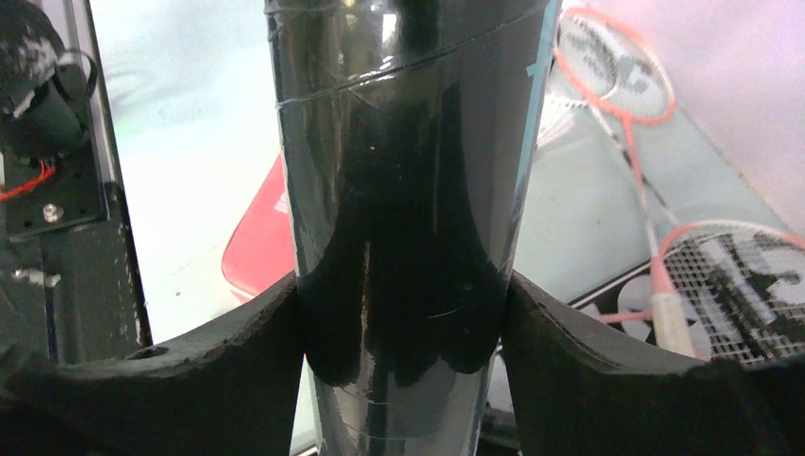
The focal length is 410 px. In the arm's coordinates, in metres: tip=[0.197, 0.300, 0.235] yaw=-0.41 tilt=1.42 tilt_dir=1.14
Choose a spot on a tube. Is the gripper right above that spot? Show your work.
Tube: pixel (409, 78)
Spot straight below the gripper: (403, 277)
Offset right in the picture ≈ -0.012 m
Offset up in the picture ≈ 0.002 m
Picture right, in the arm's axes = (cos(yaw), sin(yaw)) = (cos(-0.41), sin(-0.41)) = (0.917, -0.399)
Picture up, in the arm's axes = (-sin(yaw), cos(yaw)) = (0.399, 0.917)
Move = offset right · picture right + offset up · picture up = -0.012 · (0.917, -0.399) + 0.002 · (0.399, 0.917) = (-0.010, 0.007) m
Goal = tip + move = (0.197, 0.300) + (-0.010, 0.007) = (0.187, 0.307) m
Length of the move = √((-0.010)² + 0.007²) = 0.012 m
Lined up (within 0.02 m)? 0.012 < 0.02, so yes
